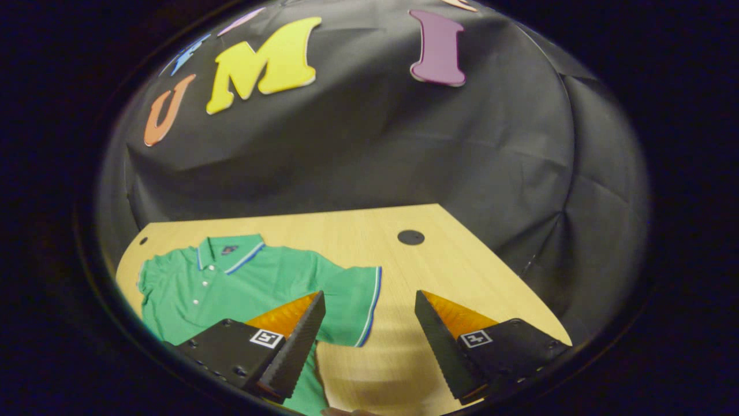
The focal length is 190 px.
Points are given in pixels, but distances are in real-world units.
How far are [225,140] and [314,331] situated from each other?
0.507 m

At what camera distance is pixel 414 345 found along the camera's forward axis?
151 millimetres

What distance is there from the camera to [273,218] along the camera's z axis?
432 millimetres

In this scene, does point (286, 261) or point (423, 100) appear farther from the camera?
point (423, 100)

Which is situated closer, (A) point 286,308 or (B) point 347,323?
(A) point 286,308

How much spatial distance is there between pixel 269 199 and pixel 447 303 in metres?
0.480

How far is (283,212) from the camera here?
47.1cm

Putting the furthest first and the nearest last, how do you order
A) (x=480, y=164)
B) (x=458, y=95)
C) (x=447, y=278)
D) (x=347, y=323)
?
(x=480, y=164) → (x=458, y=95) → (x=447, y=278) → (x=347, y=323)

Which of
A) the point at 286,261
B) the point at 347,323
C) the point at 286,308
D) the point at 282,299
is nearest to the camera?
the point at 286,308

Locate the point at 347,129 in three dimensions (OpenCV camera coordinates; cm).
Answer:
(-5.2, -21.1, 36.9)

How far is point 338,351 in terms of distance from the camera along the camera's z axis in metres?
0.147

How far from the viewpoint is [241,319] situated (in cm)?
15.6

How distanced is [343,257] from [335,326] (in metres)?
0.143

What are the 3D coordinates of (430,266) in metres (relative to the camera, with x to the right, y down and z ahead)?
(0.096, 0.097, 0.276)

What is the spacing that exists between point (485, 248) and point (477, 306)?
0.153 meters

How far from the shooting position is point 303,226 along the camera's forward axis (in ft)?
1.285

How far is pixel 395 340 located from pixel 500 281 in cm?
19.6

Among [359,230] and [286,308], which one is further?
[359,230]

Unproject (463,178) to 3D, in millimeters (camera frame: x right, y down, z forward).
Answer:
(239, -101, 425)

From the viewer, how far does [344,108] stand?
33.8 centimetres

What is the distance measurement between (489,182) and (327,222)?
1.386 ft

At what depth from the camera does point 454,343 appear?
0.207 ft

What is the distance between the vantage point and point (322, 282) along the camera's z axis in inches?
9.69
